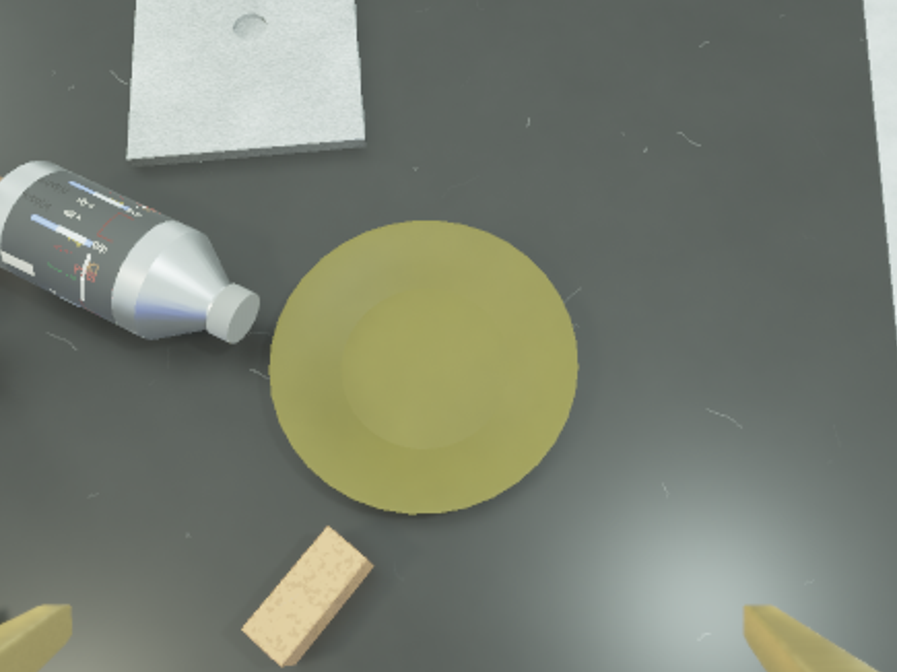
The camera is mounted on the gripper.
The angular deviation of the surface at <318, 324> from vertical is 64 deg.
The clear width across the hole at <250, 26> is 2 cm.
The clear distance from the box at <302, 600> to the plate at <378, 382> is 2 cm.
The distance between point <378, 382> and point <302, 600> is 12 cm.
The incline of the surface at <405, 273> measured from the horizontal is 25 deg.
